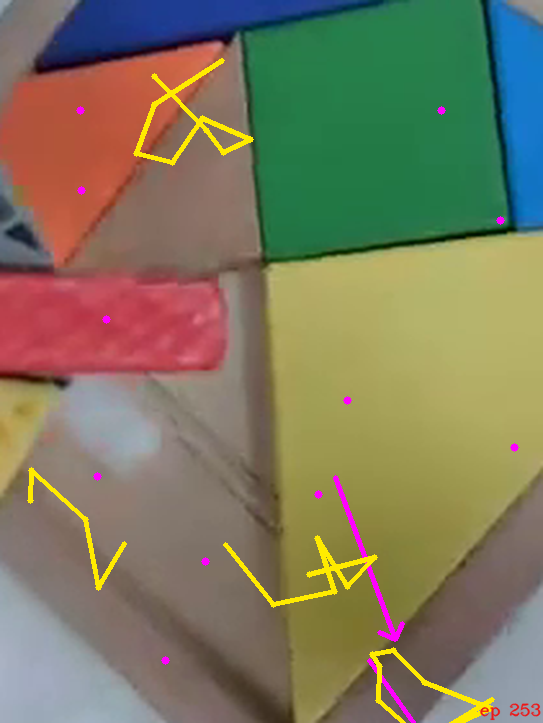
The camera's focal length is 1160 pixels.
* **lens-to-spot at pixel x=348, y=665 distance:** 169 mm
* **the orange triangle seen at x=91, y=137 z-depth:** 184 mm
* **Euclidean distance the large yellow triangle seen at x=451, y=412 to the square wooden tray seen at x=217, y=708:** 56 mm
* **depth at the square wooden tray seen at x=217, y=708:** 173 mm
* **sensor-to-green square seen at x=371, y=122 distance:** 172 mm
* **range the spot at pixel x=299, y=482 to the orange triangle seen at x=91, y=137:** 64 mm
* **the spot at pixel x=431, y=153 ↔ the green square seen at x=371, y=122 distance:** 10 mm
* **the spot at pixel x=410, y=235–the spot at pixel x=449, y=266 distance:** 7 mm
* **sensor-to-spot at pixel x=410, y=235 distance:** 170 mm
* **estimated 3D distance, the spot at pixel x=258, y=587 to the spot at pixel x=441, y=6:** 90 mm
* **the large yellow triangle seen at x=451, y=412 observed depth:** 168 mm
